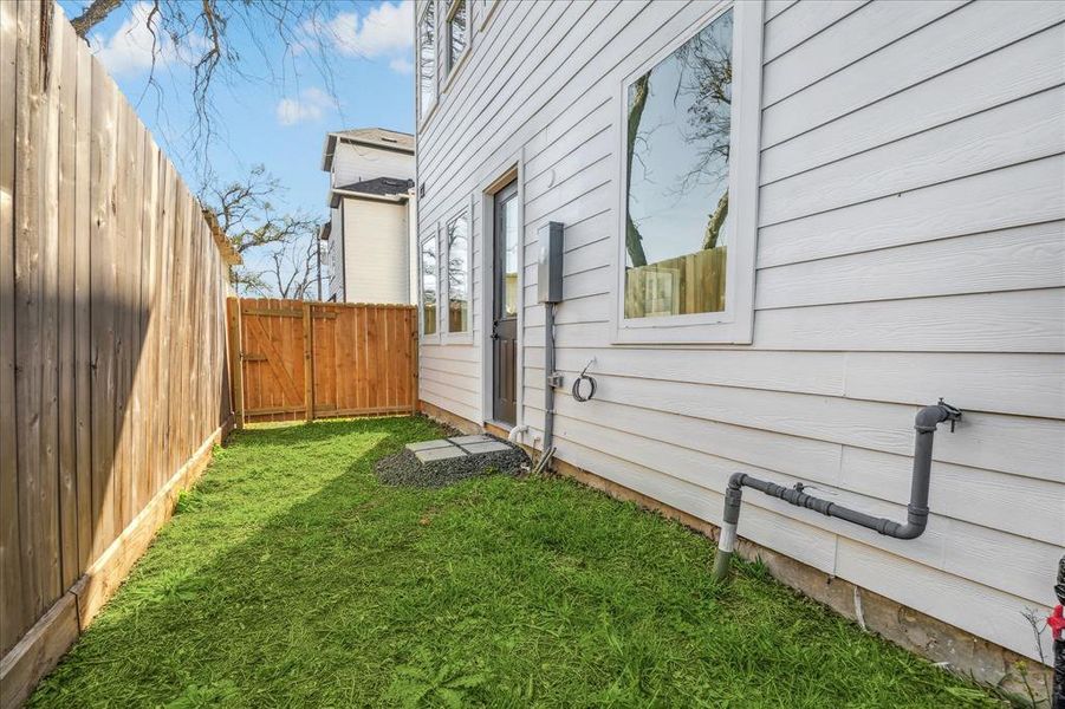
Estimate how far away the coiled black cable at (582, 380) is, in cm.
308.2
